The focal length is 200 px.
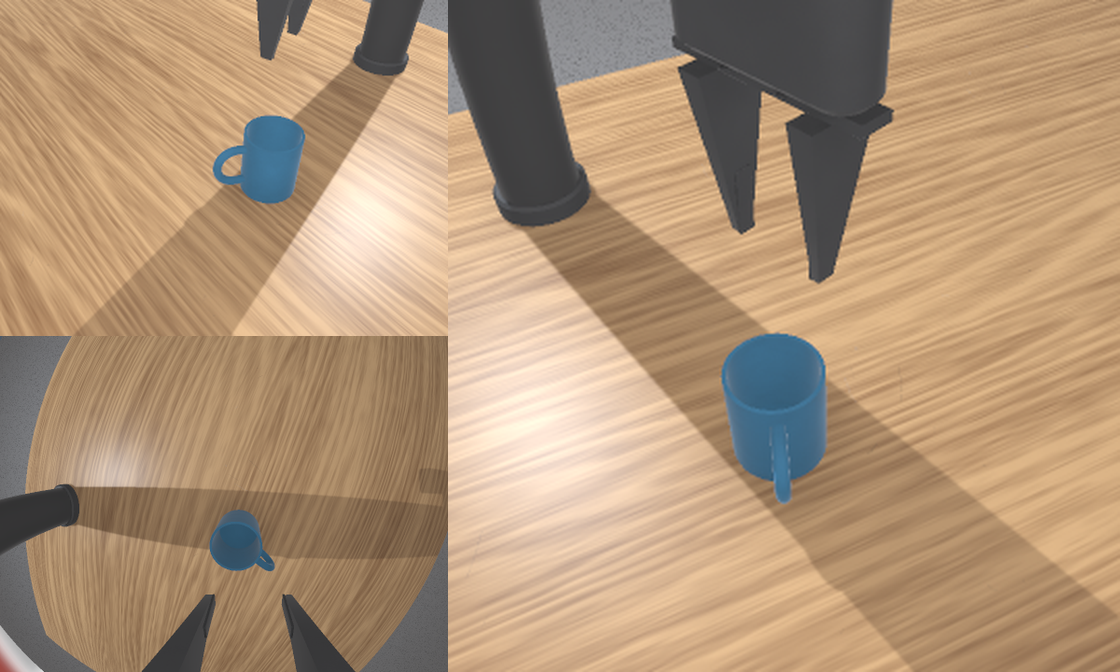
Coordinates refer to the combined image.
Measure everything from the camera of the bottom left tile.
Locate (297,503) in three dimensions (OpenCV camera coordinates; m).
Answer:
(0.116, -0.001, 0.305)

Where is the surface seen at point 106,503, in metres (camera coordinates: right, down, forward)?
(-0.223, -0.001, 0.346)

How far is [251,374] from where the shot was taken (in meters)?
0.282

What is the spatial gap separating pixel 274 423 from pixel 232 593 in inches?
11.73

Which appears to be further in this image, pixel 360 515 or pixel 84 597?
pixel 84 597

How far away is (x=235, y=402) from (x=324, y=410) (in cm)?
14.5

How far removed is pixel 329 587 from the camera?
12.64 inches

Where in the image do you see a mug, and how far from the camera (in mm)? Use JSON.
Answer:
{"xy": [239, 542], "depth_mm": 322}

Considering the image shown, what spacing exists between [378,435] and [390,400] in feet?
0.273

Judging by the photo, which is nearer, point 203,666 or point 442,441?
point 442,441

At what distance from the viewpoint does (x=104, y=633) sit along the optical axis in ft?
1.361

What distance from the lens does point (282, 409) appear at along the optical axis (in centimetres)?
28.5

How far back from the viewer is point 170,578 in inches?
13.90

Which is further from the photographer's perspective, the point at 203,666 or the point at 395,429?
the point at 203,666

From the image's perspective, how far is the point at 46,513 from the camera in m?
0.267

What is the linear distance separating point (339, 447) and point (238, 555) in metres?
0.235

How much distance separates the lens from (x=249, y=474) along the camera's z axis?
0.308m

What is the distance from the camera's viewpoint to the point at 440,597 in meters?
0.869
